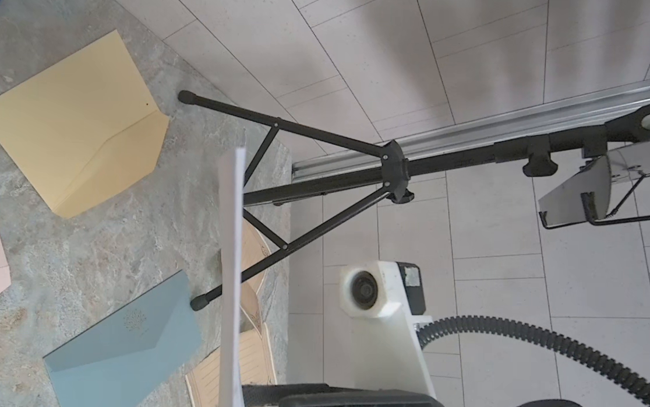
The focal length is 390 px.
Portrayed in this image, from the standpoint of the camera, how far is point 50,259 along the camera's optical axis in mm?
341

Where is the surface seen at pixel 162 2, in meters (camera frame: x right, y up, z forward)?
(-0.216, 0.247, 0.492)

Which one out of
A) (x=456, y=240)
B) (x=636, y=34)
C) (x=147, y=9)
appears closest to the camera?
(x=147, y=9)

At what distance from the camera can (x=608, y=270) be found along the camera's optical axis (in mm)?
706

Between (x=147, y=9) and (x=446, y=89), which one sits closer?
(x=147, y=9)

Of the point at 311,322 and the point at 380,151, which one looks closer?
the point at 380,151

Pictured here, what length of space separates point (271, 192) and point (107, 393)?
33.6cm

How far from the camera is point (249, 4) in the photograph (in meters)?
0.513

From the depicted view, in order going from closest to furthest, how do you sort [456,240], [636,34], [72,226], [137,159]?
[72,226]
[137,159]
[636,34]
[456,240]

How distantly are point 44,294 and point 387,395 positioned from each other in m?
0.334

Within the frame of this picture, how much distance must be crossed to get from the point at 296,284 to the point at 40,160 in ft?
2.007

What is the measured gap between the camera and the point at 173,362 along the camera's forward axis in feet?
1.572

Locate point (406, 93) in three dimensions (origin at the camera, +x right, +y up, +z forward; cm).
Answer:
(12.5, 16.8, 70.9)

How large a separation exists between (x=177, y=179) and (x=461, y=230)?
527mm

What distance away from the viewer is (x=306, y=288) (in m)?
0.863

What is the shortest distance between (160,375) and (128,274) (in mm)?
131

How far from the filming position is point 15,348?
0.982 feet

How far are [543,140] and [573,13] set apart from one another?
0.205 metres

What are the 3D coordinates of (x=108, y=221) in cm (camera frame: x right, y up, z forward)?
(-25.3, -2.0, 41.2)

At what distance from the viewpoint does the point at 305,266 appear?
876mm

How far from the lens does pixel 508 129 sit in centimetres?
78.8

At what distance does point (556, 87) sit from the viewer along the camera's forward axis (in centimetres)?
71.5

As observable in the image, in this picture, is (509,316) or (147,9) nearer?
(147,9)
